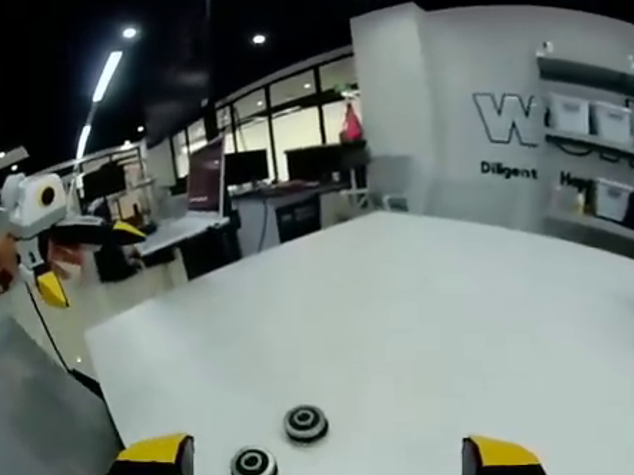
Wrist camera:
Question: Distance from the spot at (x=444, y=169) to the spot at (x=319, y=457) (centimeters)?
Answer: 247.8 centimeters.

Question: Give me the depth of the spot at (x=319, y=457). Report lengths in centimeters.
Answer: 22.1 centimeters.

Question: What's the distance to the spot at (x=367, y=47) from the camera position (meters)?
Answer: 2.323 meters.

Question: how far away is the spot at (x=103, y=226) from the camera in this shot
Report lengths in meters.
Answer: 0.305 meters.

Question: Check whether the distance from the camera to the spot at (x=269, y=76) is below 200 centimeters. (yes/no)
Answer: No.

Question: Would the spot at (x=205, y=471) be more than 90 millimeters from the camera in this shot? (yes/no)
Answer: Yes.

